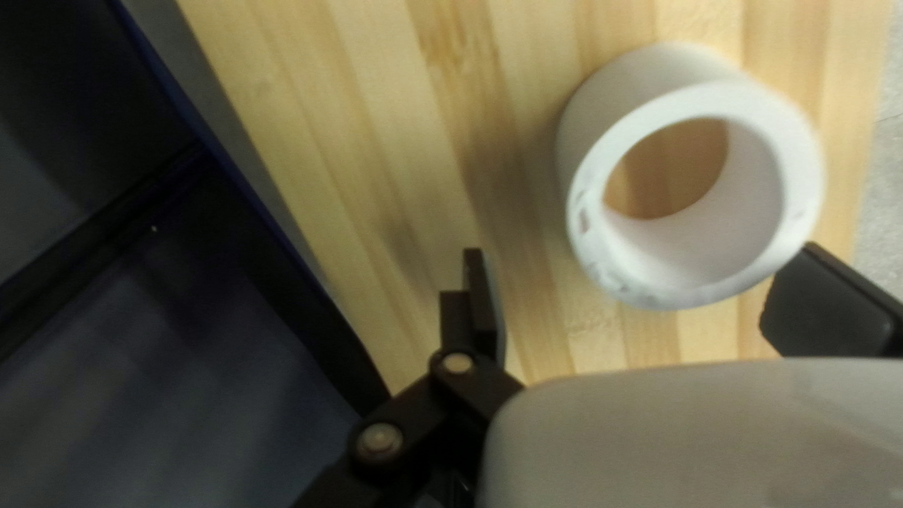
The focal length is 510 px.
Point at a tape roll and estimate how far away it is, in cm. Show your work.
Location: (675, 261)
Edges: (669, 43), (713, 301)
Apparent span = √((713 - 669)² + (301 - 43)²) = 262 px
Actual span ≈ 7.3 cm
Distance = focal length · actual span / apparent span = 510 · 7.3 / 262 = 14.2 cm
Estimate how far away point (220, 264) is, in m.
0.442
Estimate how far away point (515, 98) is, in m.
0.155
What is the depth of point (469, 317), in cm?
12.2
